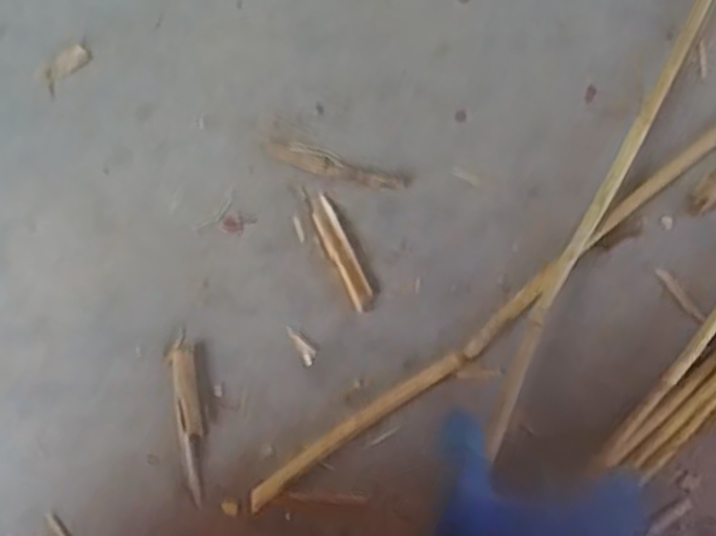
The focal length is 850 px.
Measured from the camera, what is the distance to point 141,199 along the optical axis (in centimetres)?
61.5

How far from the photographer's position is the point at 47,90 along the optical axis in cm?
63.3

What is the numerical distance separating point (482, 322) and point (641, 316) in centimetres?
11.2

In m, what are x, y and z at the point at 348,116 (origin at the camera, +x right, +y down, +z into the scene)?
(-0.007, -0.111, 0.624)

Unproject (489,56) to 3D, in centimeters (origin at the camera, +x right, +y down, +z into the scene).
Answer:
(10.0, -16.1, 64.0)

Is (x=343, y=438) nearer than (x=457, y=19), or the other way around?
(x=343, y=438)

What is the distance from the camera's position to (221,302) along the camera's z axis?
60.9cm

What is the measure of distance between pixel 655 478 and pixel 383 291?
22.3cm

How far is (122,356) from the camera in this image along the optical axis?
598mm

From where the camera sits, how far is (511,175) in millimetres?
626

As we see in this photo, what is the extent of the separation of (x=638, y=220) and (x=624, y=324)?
0.252 feet

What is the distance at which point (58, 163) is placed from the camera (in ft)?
2.03

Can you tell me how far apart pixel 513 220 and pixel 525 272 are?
0.130 ft

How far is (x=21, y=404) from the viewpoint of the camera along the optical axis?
1.964 ft

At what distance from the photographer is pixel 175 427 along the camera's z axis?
0.58 m

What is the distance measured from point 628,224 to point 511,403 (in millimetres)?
158

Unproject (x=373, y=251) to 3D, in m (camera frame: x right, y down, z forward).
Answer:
(0.011, -0.012, 0.612)

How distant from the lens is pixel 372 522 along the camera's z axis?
0.58 metres

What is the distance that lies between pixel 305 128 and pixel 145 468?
0.27 metres
